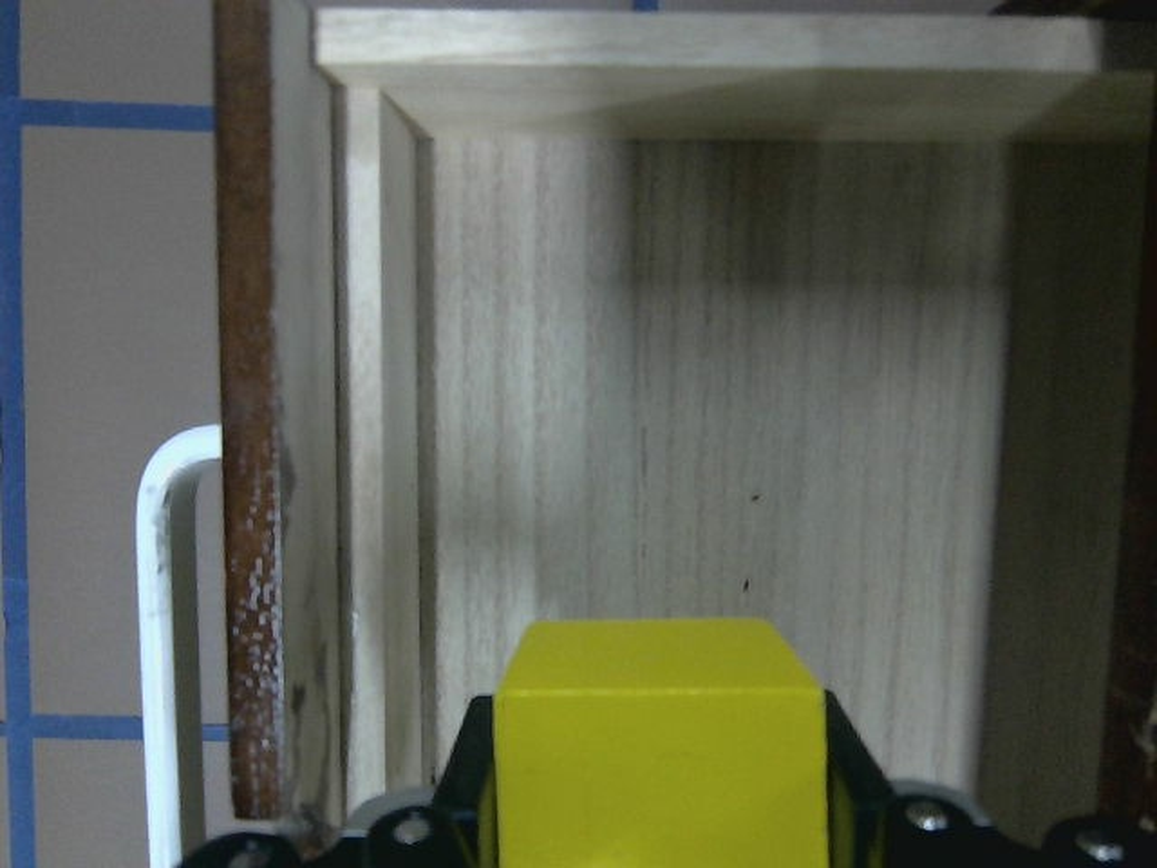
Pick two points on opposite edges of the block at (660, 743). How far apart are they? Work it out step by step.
Physical size ≈ 4.9 cm
Opposite edges: (496, 743), (825, 743)
Size in pixels = 825 - 496 = 329 px
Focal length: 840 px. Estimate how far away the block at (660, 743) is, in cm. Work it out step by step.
Distance from the camera = focal length · physical size / size in pixels = 840 · 4.9 / 329 = 12.5 cm
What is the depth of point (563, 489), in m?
0.21
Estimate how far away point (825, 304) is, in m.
0.21
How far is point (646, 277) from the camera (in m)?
0.20
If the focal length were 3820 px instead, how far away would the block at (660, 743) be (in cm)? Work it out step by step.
Distance from the camera = focal length · physical size / size in pixels = 3820 · 4.9 / 329 = 56.9 cm
